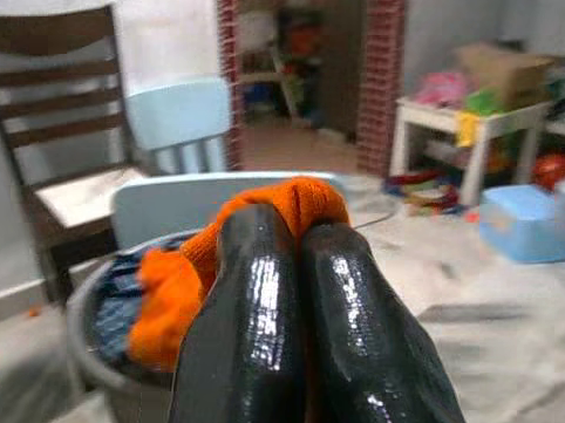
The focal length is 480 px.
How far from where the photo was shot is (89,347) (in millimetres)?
479

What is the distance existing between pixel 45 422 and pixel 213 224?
3.954 feet

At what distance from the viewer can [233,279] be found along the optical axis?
0.232 feet

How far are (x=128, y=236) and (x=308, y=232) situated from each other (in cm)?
71.4

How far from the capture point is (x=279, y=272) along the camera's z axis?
0.071 metres

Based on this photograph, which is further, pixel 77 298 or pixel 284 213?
pixel 77 298

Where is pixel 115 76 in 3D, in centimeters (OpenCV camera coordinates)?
(-48.0, -38.6, 133.1)

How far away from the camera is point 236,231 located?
3.23 inches

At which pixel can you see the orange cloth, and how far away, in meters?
(273, 198), 0.092 meters

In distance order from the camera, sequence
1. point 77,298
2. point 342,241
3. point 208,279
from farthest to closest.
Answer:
point 77,298
point 208,279
point 342,241

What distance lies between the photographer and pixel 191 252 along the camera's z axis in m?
0.103

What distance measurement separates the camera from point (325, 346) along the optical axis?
0.066m

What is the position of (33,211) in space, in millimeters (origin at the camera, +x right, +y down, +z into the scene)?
(-586, 0, 1087)

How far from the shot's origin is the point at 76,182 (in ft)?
4.084

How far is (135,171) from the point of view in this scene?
51.68 inches

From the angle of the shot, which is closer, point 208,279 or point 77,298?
point 208,279

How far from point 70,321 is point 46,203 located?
713 millimetres

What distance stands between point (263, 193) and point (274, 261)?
2.5 cm
